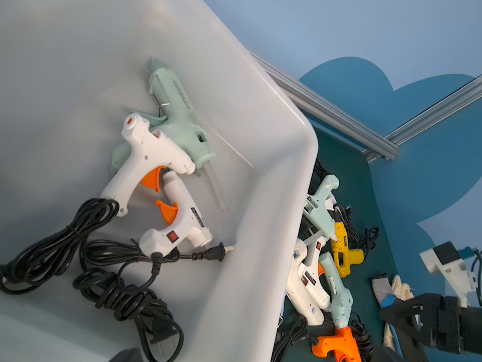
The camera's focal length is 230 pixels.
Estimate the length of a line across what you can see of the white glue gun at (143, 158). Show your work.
Real span ≈ 9.4 cm
Edges: (101, 197), (167, 137)
Span in the image = √((167 - 101)² + (197 - 137)²) = 89 px
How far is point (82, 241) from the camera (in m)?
0.231
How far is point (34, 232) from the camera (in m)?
0.224
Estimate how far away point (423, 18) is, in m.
0.438
